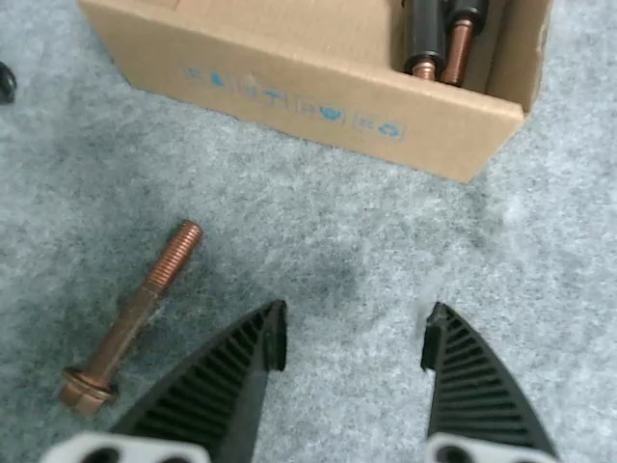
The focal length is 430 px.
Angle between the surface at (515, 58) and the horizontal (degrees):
86
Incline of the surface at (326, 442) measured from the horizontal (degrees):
0
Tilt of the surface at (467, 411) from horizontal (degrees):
57
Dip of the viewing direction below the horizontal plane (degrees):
73
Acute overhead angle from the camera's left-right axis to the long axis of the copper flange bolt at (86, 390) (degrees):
67
